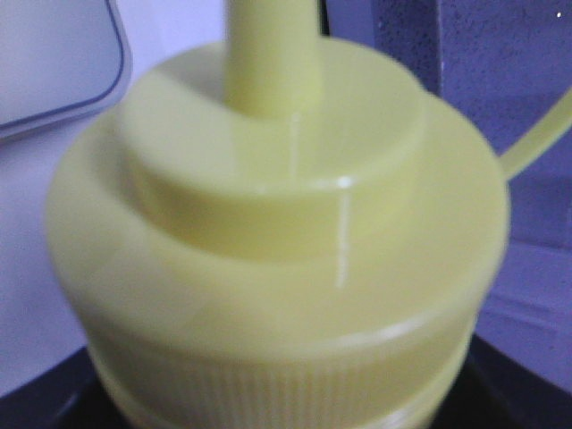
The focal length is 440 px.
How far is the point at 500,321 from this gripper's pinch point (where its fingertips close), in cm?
38.3

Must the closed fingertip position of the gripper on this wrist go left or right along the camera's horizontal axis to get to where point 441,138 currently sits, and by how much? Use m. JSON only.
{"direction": "right", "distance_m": 0.023}

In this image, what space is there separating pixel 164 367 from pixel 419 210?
41 millimetres

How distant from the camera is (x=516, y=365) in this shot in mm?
73

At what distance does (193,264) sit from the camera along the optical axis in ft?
0.192

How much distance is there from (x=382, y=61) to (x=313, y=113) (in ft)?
0.059

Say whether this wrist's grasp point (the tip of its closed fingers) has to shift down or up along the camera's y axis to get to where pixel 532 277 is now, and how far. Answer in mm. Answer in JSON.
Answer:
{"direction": "down", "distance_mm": 49}

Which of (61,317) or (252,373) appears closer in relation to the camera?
(252,373)

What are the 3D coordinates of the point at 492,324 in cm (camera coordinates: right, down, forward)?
(19.5, 11.2, 41.3)

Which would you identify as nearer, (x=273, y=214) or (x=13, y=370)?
(x=273, y=214)

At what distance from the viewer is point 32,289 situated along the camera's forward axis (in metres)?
0.205

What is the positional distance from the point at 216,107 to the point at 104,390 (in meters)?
0.048

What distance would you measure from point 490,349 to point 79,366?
0.069 meters

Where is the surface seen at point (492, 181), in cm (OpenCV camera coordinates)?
(3.2, -0.3, 6.9)

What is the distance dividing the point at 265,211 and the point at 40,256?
18.7 cm

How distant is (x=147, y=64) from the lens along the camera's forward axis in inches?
9.06

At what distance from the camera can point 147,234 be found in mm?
61

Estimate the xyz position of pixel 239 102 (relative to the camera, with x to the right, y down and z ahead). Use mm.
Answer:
(-6, -15, 64)

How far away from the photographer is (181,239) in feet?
0.198

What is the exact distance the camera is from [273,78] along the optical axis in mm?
61

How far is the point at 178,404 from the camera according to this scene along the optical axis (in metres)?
0.060

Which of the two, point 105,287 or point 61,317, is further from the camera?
point 61,317

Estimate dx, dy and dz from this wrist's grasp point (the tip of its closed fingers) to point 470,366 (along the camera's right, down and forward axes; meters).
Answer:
(0.027, -0.006, -0.045)

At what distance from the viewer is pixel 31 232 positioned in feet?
0.660

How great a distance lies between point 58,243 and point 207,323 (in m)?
0.024
